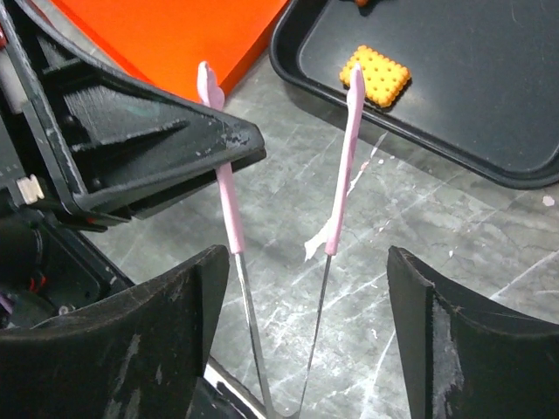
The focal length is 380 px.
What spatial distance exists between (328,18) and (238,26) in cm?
8.5

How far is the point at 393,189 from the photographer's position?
0.867 feet

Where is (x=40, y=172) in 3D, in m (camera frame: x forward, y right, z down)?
(0.164, -0.096, -0.015)

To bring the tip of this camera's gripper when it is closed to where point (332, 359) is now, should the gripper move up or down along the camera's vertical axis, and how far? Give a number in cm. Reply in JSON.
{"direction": "down", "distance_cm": 8.6}

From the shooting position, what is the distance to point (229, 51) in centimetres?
34.6

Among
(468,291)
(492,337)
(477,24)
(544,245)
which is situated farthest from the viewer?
(477,24)

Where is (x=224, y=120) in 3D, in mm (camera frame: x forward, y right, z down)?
(181, -25, -42)

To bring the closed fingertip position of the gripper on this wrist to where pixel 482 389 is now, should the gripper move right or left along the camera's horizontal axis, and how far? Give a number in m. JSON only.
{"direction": "right", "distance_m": 0.024}

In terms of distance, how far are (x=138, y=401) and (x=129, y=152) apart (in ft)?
0.391

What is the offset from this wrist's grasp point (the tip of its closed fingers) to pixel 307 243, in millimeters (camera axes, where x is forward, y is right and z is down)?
(135, 10, 8)

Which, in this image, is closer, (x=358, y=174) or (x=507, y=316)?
(x=507, y=316)

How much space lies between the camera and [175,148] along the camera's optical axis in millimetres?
178

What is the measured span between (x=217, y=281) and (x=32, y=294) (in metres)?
0.305

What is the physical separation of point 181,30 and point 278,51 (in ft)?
0.422

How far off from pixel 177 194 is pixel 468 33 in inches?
9.18

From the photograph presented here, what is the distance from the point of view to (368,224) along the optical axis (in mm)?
267

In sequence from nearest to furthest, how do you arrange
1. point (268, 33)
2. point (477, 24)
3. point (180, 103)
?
point (180, 103) → point (477, 24) → point (268, 33)

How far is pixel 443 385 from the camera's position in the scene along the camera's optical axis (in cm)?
8.1

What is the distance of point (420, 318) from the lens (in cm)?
9.8

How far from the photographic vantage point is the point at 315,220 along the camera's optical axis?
284 mm

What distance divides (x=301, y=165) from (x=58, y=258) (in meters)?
0.246

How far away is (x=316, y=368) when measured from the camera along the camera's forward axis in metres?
0.264

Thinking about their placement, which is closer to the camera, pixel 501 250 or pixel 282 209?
pixel 501 250

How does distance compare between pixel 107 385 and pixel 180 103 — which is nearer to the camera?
pixel 107 385

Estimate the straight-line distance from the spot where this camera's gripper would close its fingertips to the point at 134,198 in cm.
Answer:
8.3

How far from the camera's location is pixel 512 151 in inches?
9.25

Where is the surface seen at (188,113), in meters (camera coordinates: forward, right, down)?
(0.180, -0.042, -0.045)
